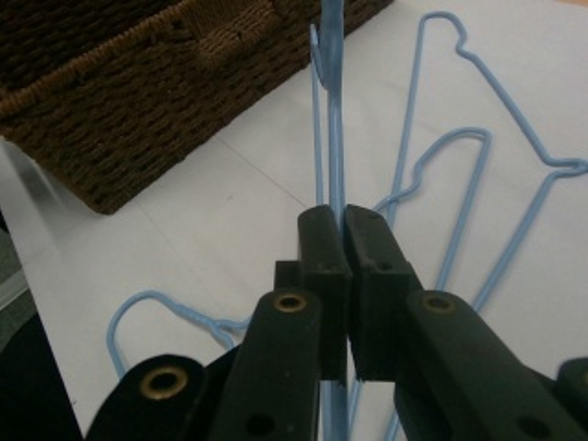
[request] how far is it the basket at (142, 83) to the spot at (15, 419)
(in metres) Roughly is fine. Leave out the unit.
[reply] 0.31
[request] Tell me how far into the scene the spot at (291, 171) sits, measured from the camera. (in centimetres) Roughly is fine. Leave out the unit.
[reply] 32
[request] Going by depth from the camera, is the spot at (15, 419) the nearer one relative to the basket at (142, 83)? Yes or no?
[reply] No.
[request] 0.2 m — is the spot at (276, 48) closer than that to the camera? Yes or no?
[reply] No.
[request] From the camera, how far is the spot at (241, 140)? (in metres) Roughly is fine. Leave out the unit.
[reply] 0.36
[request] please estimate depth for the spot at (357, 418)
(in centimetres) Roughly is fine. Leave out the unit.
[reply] 20
